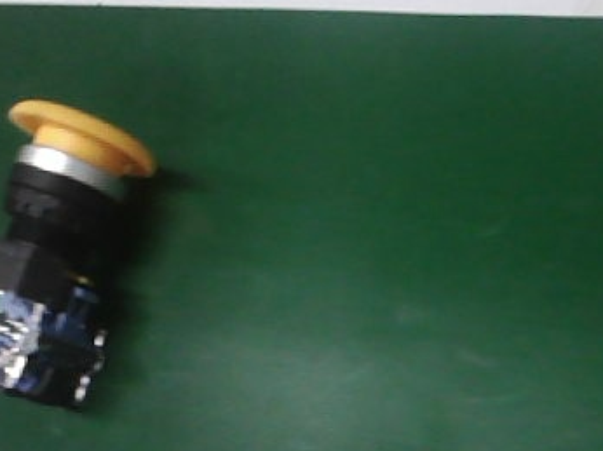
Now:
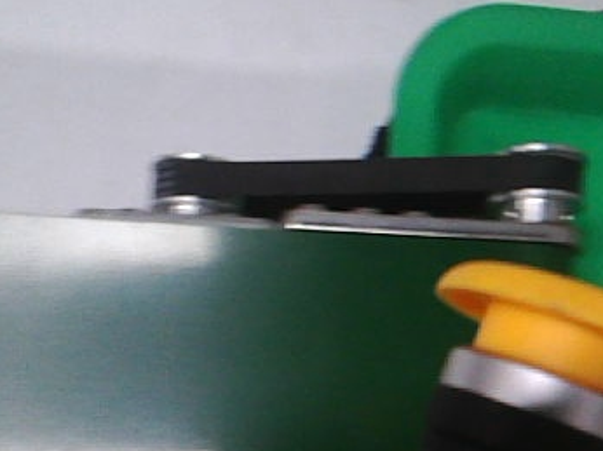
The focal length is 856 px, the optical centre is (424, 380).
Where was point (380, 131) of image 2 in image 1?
out of view
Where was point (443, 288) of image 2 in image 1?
moved
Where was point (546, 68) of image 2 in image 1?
out of view
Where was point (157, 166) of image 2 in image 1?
out of view
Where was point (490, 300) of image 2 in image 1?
moved
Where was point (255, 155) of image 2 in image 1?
out of view
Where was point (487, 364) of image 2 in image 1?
moved
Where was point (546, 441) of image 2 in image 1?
moved
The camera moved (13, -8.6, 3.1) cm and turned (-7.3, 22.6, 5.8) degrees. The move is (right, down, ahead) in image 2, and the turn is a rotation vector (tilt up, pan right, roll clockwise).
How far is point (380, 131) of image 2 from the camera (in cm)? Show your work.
Match in image 1: out of view, so can't triangulate
Estimated depth ≈ 29.9 cm
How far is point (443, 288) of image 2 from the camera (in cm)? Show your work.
Match in image 1: it moved, so can't triangulate
Estimated depth ≈ 13.1 cm
